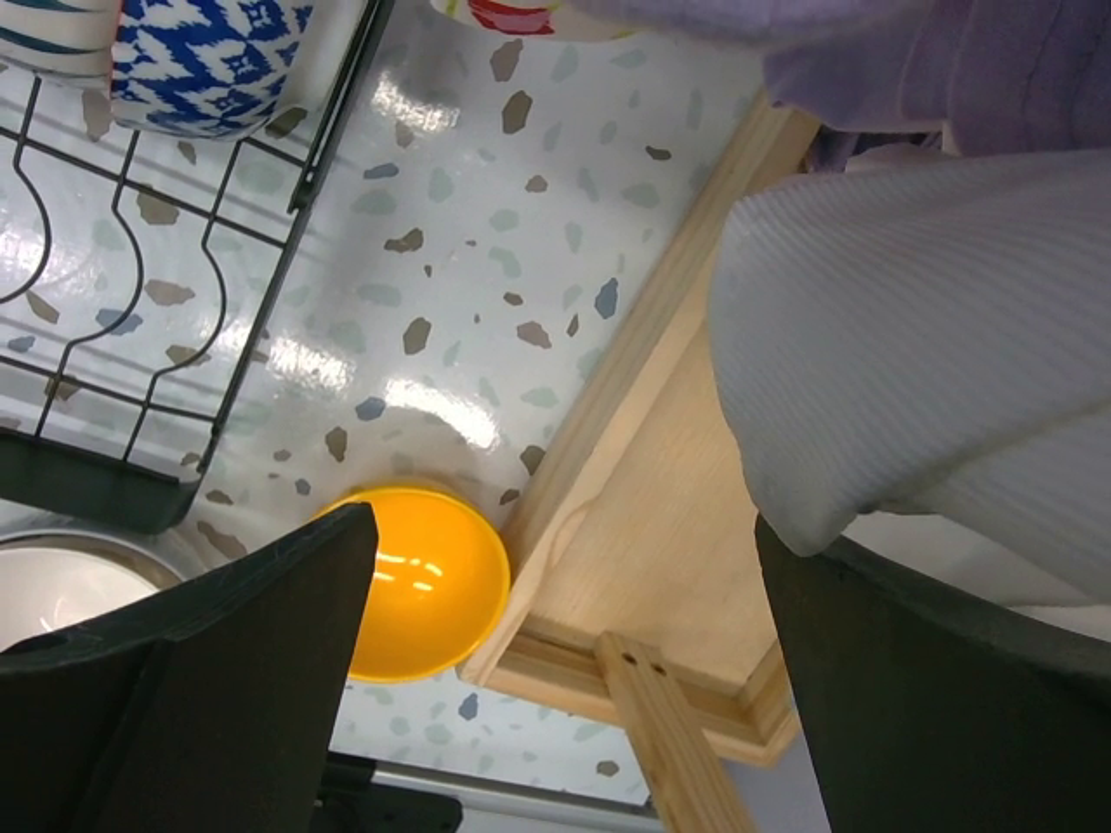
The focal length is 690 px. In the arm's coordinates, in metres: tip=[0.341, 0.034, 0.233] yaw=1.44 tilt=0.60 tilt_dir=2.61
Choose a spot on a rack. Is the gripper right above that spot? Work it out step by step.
Rack: at (47, 472)
Going straight down, the gripper lands at: (456, 326)
Error right in the picture ≈ -0.192 m
Error up in the picture ≈ -0.054 m
Picture right, in the arm's axes = (cos(yaw), sin(yaw)) = (cos(1.44), sin(1.44)) = (0.130, 0.991)
Picture up, in the arm's axes = (-sin(yaw), cos(yaw)) = (-0.991, 0.130)
Move = error right · picture right + error up · picture up = -0.192 · (0.130, 0.991) + (-0.054) · (-0.991, 0.130) = (0.029, -0.197) m
Target = tip + move = (0.341, 0.034) + (0.029, -0.197) = (0.370, -0.163) m
Length of the move = √(0.029² + (-0.197)²) = 0.199 m
Lined up (within 0.02 m)? 0.199 ≥ 0.02, so no
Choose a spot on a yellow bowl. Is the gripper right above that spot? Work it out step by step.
Yellow bowl: at (438, 597)
Going straight down, the gripper lands at: (456, 326)
Error right in the picture ≈ -0.020 m
Error up in the picture ≈ -0.142 m
Picture right, in the arm's axes = (cos(yaw), sin(yaw)) = (cos(1.44), sin(1.44)) = (0.130, 0.991)
Picture up, in the arm's axes = (-sin(yaw), cos(yaw)) = (-0.991, 0.130)
Move = error right · picture right + error up · picture up = -0.020 · (0.130, 0.991) + (-0.142) · (-0.991, 0.130) = (0.138, -0.038) m
Target = tip + move = (0.341, 0.034) + (0.138, -0.038) = (0.479, -0.004) m
Length of the move = √(0.138² + (-0.038)²) = 0.143 m
Lined up (within 0.02 m)? 0.143 ≥ 0.02, so no
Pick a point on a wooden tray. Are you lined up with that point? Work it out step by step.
Wooden tray: at (631, 545)
Going straight down, the gripper lands at: (456, 326)
Error right in the picture ≈ 0.099 m
Error up in the picture ≈ -0.139 m
Picture right, in the arm's axes = (cos(yaw), sin(yaw)) = (cos(1.44), sin(1.44)) = (0.130, 0.991)
Picture up, in the arm's axes = (-sin(yaw), cos(yaw)) = (-0.991, 0.130)
Move = error right · picture right + error up · picture up = 0.099 · (0.130, 0.991) + (-0.139) · (-0.991, 0.130) = (0.151, 0.080) m
Target = tip + move = (0.341, 0.034) + (0.151, 0.080) = (0.492, 0.114) m
Length of the move = √(0.151² + 0.080²) = 0.171 m
Lined up (within 0.02 m)? 0.171 ≥ 0.02, so no
